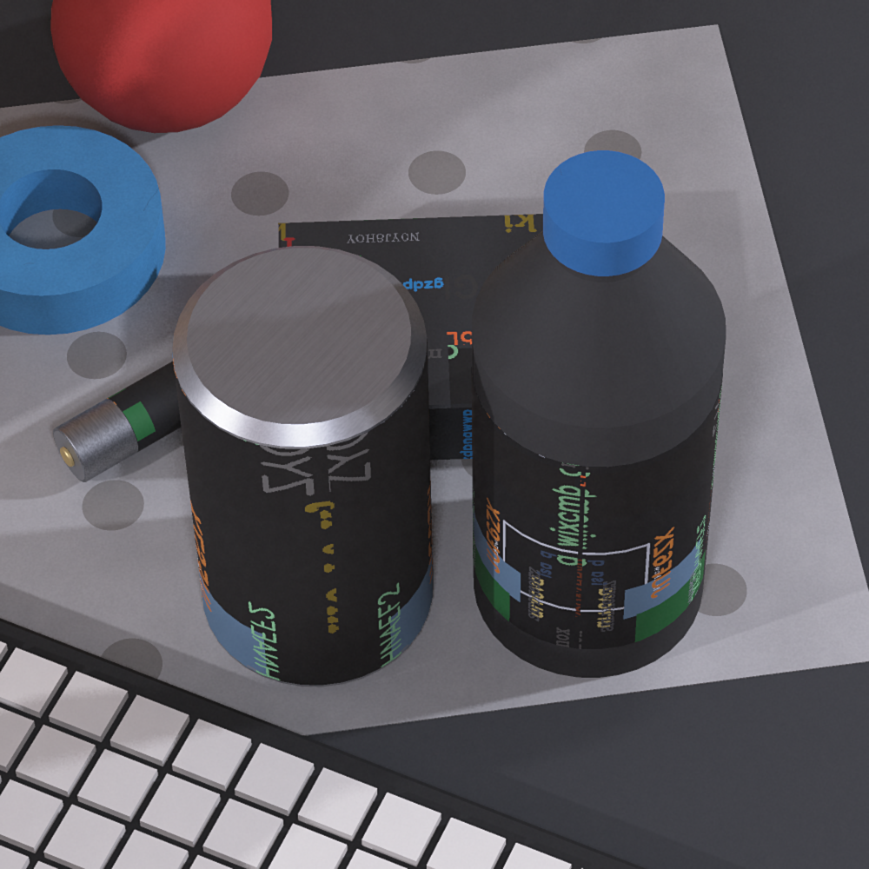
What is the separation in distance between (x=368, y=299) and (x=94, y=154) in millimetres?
196

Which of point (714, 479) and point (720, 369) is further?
point (714, 479)

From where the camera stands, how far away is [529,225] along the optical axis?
3.347ft

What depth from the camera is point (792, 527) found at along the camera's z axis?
986mm

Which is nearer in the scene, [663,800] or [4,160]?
[663,800]

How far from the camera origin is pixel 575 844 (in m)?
0.909

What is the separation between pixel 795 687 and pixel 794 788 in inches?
1.29

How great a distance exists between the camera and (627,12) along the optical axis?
1109 mm

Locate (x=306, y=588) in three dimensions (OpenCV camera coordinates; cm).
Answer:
(-3.4, 4.1, 91.1)

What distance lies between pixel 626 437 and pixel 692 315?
3.5 cm

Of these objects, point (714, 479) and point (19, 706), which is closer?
point (19, 706)

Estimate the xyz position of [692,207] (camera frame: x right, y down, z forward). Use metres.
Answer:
(0.080, -0.071, 1.059)

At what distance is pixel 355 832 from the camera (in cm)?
91.1

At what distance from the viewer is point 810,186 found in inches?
41.88

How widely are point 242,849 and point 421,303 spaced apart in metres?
0.184

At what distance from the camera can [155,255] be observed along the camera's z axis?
1.038 m

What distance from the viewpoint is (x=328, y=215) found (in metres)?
1.059
